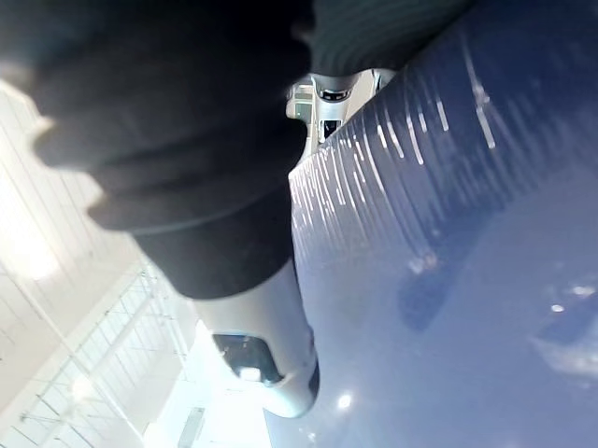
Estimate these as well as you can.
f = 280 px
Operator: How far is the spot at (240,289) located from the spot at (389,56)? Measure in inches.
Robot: Straight line: 3.8 in.
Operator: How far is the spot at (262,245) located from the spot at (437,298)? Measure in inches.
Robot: Straight line: 2.7 in.
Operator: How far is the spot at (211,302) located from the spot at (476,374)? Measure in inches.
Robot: Straight line: 3.5 in.
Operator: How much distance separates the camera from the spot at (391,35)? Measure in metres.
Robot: Close to 0.091 m.
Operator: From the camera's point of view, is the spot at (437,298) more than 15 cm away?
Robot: no
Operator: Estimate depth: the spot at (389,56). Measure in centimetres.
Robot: Its depth is about 10.1 cm.
